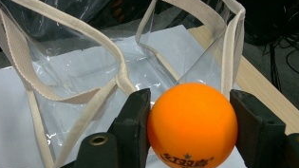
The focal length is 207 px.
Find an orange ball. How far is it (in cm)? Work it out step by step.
Location: (191, 125)
Opposite edges: (148, 128), (236, 128)
Apparent span = 236 − 148 = 88 px
Actual span ≈ 3.7 cm
Distance from the camera = focal length × actual span ÷ apparent span = 207 × 3.7 ÷ 88 = 8.7 cm
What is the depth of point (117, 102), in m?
0.356
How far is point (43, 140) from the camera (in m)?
0.292
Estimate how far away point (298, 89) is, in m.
1.337
